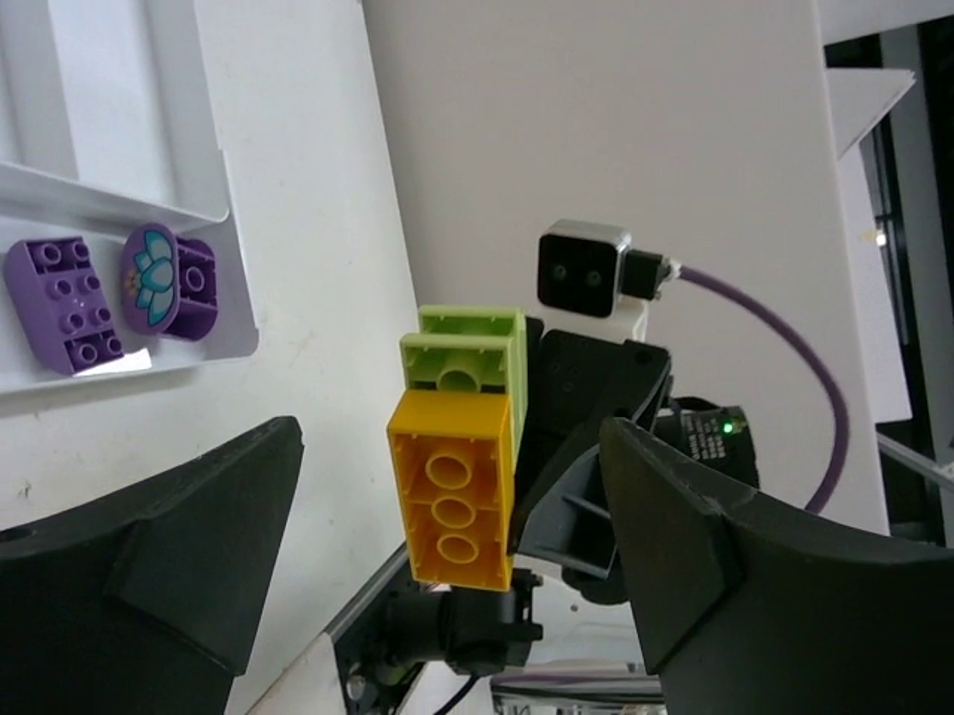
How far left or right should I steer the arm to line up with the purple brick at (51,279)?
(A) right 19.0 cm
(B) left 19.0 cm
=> B
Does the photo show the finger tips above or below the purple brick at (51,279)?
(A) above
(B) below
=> B
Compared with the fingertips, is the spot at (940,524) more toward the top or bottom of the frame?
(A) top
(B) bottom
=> B
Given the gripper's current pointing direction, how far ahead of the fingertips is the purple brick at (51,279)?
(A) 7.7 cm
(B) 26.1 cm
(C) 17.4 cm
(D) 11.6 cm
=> D
